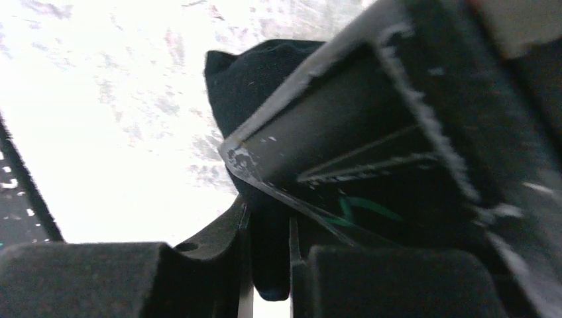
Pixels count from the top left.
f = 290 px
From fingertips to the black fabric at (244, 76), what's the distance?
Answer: 2.7 in
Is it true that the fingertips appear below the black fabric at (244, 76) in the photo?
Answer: yes
